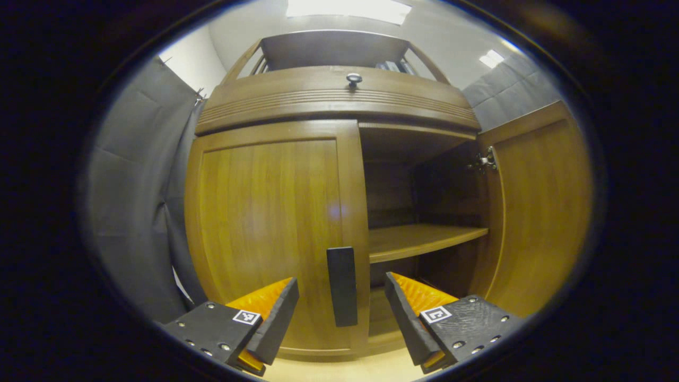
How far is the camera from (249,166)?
0.21m

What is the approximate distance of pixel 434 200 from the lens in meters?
0.47

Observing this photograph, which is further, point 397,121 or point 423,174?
point 423,174

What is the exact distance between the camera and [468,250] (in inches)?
12.02

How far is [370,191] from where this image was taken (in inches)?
22.69

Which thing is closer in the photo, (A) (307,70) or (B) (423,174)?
(A) (307,70)

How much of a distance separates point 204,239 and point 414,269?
691mm

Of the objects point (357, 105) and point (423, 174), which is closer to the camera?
point (357, 105)

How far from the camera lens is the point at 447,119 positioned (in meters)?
0.26

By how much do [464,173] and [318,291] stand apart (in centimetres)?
41.0

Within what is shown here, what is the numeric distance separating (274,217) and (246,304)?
140mm

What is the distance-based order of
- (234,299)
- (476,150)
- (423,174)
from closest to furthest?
(234,299) < (476,150) < (423,174)

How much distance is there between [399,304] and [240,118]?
328 millimetres

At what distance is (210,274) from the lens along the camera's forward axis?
185mm

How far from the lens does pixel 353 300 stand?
6.99 inches

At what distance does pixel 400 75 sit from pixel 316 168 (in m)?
0.30

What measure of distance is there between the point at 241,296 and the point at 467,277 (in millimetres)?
493

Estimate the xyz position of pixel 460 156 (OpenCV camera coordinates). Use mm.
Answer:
(297, -102, 329)

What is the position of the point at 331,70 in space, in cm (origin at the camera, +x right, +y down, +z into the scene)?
(-1.4, -28.0, 25.7)

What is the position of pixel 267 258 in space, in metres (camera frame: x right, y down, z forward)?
(-0.097, 0.101, 0.203)

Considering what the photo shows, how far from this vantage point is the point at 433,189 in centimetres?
47.2

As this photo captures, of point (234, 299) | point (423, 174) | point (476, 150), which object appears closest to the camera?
point (234, 299)

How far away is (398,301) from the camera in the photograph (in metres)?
0.09
